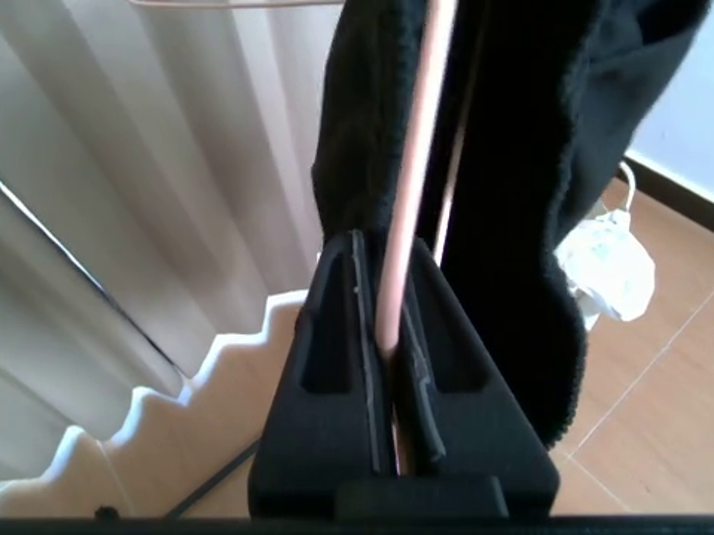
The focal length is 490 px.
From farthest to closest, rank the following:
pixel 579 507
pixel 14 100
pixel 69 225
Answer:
1. pixel 579 507
2. pixel 69 225
3. pixel 14 100

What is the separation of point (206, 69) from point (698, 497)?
1340 millimetres

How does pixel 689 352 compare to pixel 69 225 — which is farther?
pixel 689 352

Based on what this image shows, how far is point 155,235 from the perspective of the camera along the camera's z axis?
1045 millimetres

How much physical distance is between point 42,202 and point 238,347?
69.8 centimetres

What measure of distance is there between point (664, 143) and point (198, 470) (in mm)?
1592

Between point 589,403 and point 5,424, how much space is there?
133.8 centimetres

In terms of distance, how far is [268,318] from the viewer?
1.422m

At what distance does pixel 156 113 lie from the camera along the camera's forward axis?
862mm

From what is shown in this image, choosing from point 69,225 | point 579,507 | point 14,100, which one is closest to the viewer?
point 14,100

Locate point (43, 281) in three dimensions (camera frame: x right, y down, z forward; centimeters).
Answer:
(-58.3, 2.6, 86.8)

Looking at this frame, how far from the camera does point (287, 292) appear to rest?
146.9cm

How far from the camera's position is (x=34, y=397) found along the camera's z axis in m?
1.010

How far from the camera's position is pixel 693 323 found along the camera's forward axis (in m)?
1.314

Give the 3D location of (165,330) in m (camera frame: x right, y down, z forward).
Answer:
(-0.481, 0.158, 1.189)

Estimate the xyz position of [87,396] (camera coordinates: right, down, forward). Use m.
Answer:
(-0.642, 0.305, 1.111)

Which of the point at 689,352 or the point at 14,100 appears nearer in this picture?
the point at 14,100

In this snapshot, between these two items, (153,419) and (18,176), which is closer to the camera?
(18,176)

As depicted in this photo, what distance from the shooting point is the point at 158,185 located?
95.1 cm

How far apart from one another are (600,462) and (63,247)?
1.225 metres

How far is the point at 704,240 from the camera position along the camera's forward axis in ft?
4.826

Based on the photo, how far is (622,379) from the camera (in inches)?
48.71

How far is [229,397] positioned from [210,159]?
2.083 feet
